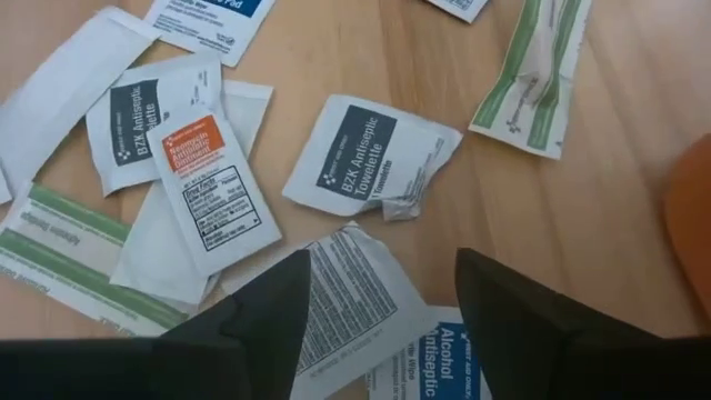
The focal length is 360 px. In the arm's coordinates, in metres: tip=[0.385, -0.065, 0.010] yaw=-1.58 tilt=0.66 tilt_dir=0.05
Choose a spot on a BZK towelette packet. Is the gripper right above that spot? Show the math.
BZK towelette packet: pixel (372, 156)
Going straight down, the gripper lands at: (385, 267)
Offset right in the image ≈ -0.004 m
Offset up in the image ≈ 0.042 m
Image right, in the arm's axes = (cos(yaw), sin(yaw)) = (cos(-1.58), sin(-1.58)) = (-0.009, -1.000)
Image up, in the arm's axes = (-sin(yaw), cos(yaw)) = (1.000, -0.009)
Move = offset right · image right + offset up · image up = -0.004 · (-0.009, -1.000) + 0.042 · (1.000, -0.009) = (0.042, 0.004) m
New position = tip + move = (0.385, -0.065) + (0.042, 0.004) = (0.427, -0.061) m
Distance to move = √(0.042² + 0.004²) = 0.042 m
Lined up (within 0.02 m)? 0.042 ≥ 0.02, so no
